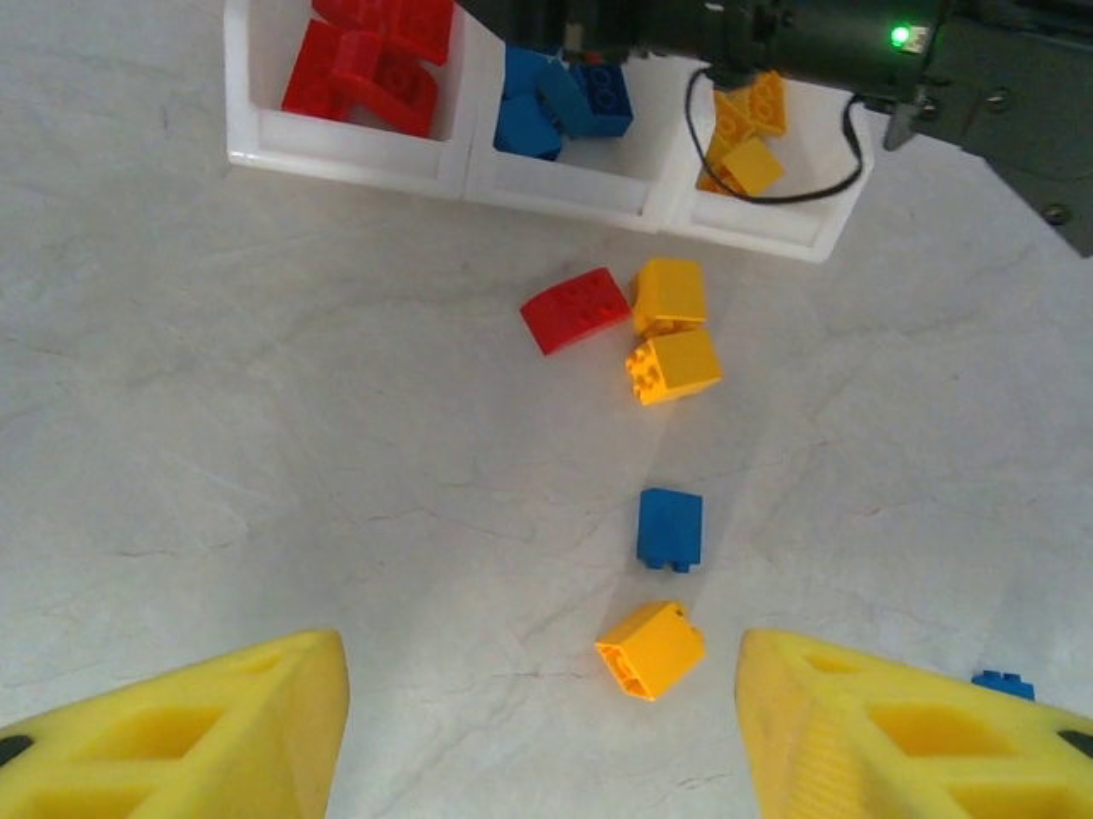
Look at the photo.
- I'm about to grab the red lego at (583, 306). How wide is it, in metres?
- About 0.032 m.
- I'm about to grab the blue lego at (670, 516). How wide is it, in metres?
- About 0.035 m.
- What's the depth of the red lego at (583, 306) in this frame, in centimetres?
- Around 38.4 cm.
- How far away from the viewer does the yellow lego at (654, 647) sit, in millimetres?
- I'd say 330 mm.
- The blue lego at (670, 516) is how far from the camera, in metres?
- The camera is 0.369 m from the blue lego at (670, 516).
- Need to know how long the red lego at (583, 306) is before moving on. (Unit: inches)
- I'd say 2.3 in.
